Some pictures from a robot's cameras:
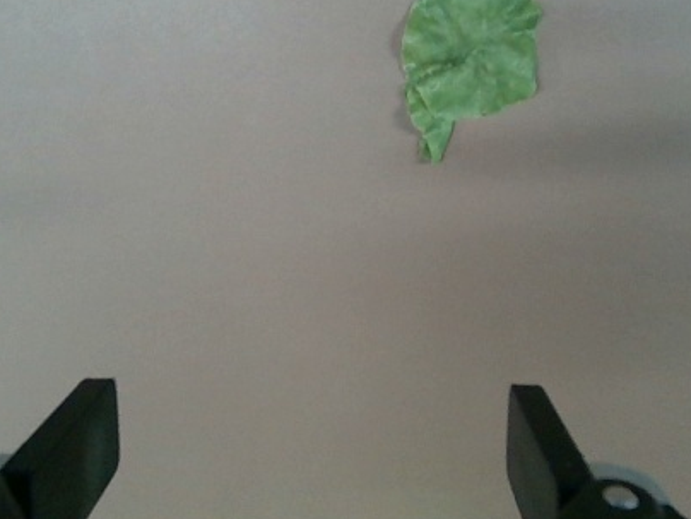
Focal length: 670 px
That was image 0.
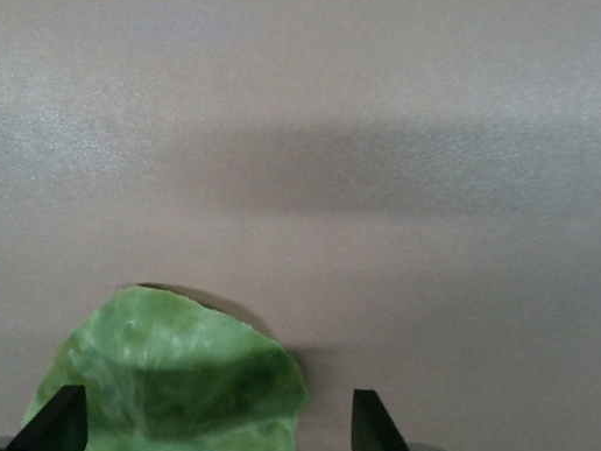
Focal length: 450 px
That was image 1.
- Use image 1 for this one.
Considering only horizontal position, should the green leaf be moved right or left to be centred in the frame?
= right
